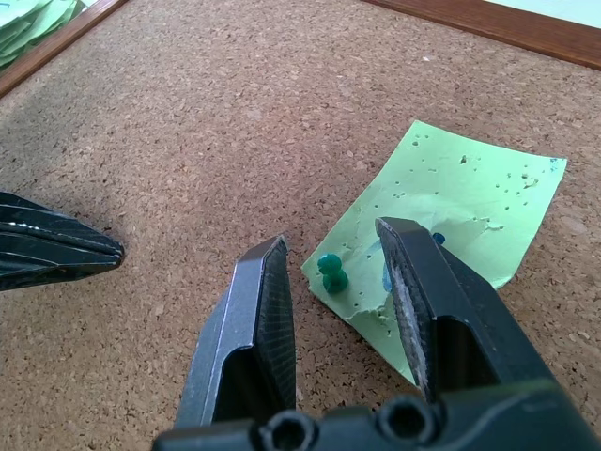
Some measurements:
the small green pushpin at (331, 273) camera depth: 0.109 metres
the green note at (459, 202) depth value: 0.119 metres
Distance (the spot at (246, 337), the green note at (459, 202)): 0.087 metres
